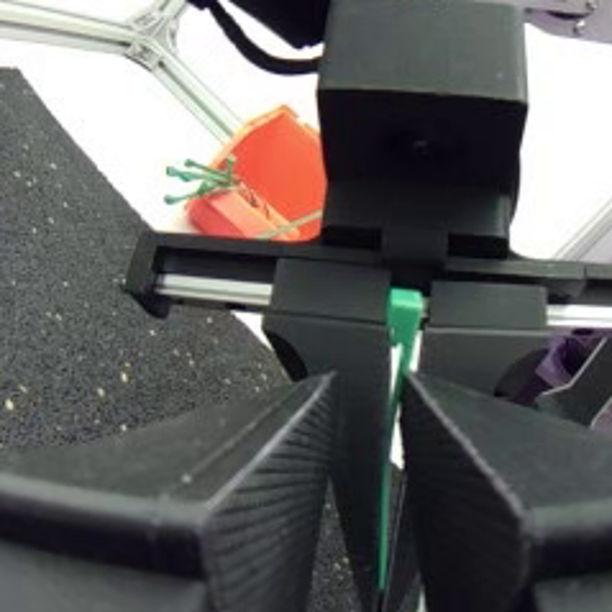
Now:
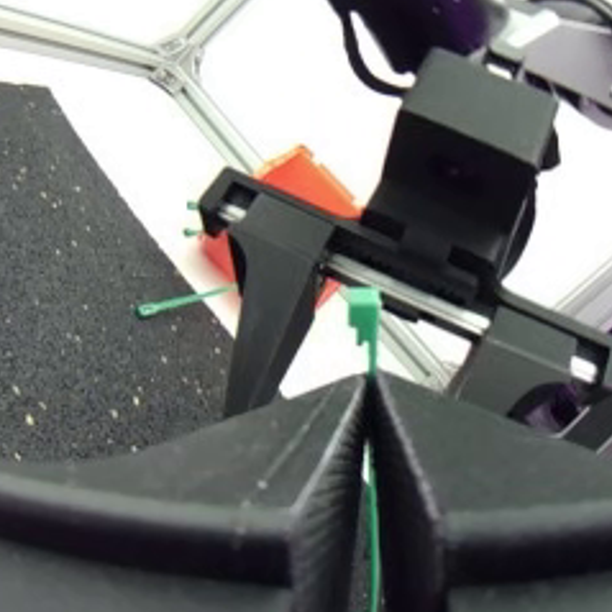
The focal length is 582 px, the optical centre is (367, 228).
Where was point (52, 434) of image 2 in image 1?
[34, 417]
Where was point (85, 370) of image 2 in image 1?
[68, 348]
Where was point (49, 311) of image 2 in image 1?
[27, 290]
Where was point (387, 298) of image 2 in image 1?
moved
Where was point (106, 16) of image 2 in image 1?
out of view
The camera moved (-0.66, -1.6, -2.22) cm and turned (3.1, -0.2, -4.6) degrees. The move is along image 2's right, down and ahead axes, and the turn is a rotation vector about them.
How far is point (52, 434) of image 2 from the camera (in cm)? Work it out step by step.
Match in image 1: (34, 417)
Lens distortion: too large to triangulate
Depth ≈ 27.9 cm
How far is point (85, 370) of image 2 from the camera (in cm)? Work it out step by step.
Match in image 1: (68, 348)
Lens distortion: too large to triangulate
Depth ≈ 33.6 cm
